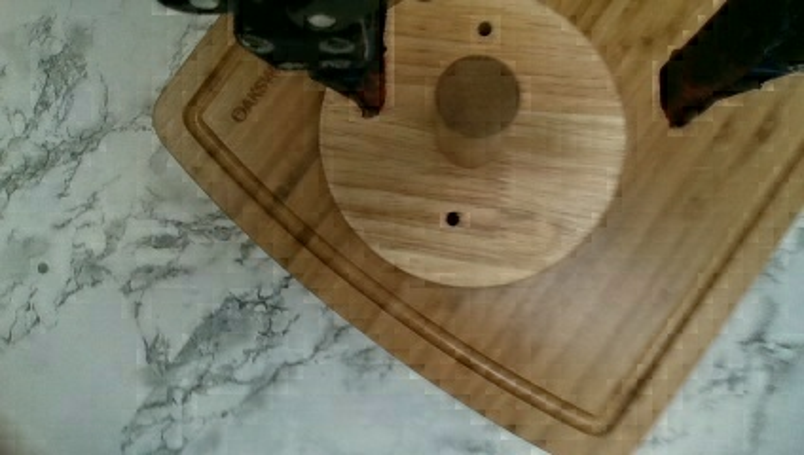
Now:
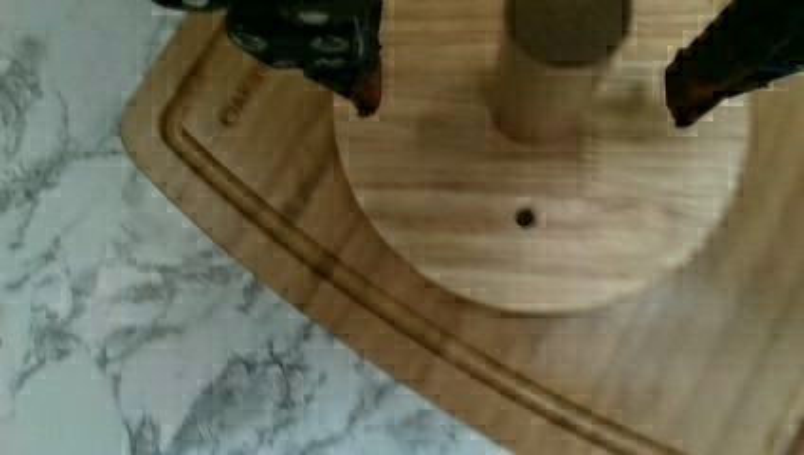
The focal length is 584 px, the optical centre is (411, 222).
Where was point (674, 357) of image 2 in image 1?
[551, 326]
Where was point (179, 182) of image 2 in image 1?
[197, 161]
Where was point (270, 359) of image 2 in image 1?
[257, 299]
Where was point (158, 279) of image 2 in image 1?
[174, 232]
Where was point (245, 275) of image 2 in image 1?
[242, 235]
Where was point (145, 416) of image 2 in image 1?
[158, 333]
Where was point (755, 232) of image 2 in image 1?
[623, 241]
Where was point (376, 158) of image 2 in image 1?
[348, 163]
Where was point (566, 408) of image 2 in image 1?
[472, 354]
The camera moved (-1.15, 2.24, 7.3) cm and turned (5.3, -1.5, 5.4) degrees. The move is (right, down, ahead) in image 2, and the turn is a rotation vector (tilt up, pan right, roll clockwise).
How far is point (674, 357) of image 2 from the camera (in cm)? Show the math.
In image 1: (551, 326)
Lens distortion: small
Without the rotation = (551, 326) rotated by (-5.3, 1.5, -5.4) degrees = (582, 369)
Disparity in x = 582 - 674 = -92 px
Pixels from centre = 582 - 411 = 171 px
Depth = (focal length * move right - pixels from centre * move ahead) / disparity = (584 * (-1.15) - 171 * 7.3) / (-92) = (-671.6 - 1248.3) / (-92) = -1919.9 / (-92) = 20.9 cm
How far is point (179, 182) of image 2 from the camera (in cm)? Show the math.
In image 1: (197, 161)
Lens distortion: small
Without the rotation = (197, 161) rotated by (-5.3, 1.5, -5.4) degrees = (213, 235)
Disparity in y = 235 - 182 = 53 px
Pixels from centre = 235 - 222 = 13 px
Depth = (focal length * move down - pixels from centre * move ahead) / disparity = (584 * 2.24 - 13 * 7.3) / 53 = (1308.16 - 94.9) / 53 = 1213.26 / 53 = 22.9 cm
